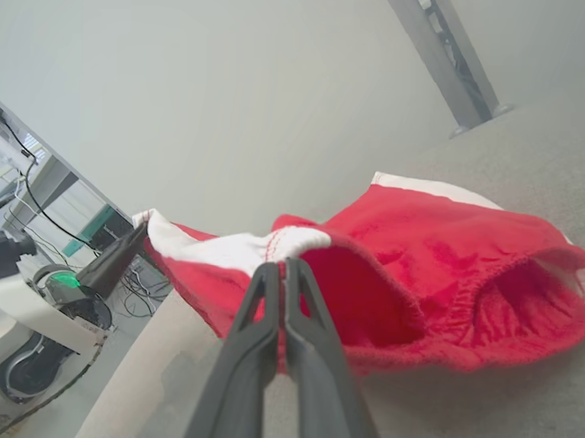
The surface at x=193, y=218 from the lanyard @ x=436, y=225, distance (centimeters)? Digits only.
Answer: can't see any lanyard
